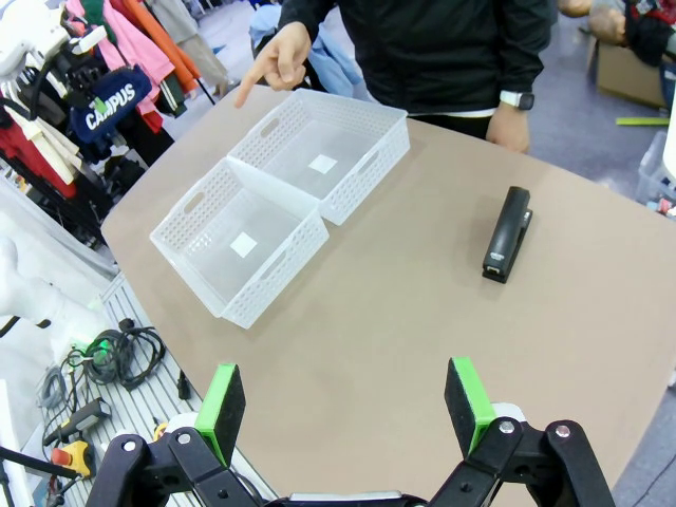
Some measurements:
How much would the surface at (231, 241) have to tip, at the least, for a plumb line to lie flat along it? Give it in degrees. 89
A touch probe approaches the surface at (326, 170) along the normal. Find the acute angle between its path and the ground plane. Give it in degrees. 88
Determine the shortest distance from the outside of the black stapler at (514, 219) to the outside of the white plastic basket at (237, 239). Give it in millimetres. 233
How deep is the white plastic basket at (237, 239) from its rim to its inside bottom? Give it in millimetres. 72
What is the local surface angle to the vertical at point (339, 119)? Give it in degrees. 14
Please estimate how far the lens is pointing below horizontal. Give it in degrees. 50
